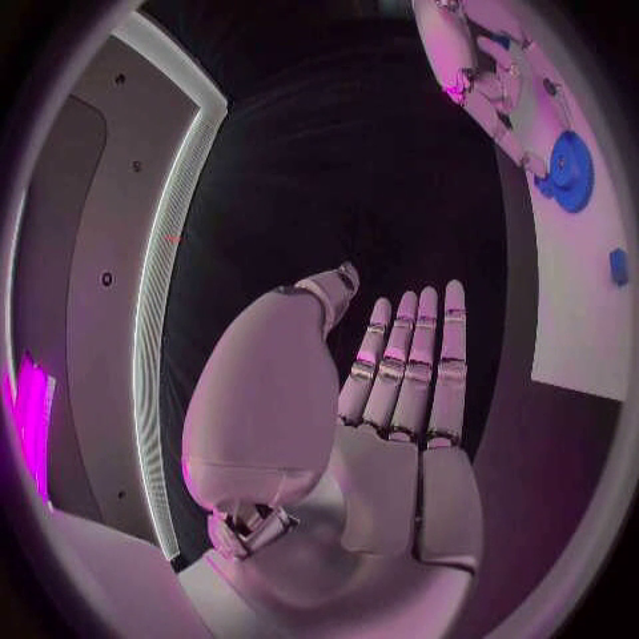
How far is the point at (357, 148) from where the picture was taken? Use centimeters. Answer: Approx. 52.9 cm
Between the point at (369, 205) and the point at (278, 277), which is at greater depth? Answer: The point at (278, 277)
the depth at the point at (376, 216)? Use centimeters. Answer: Approx. 49.6 cm
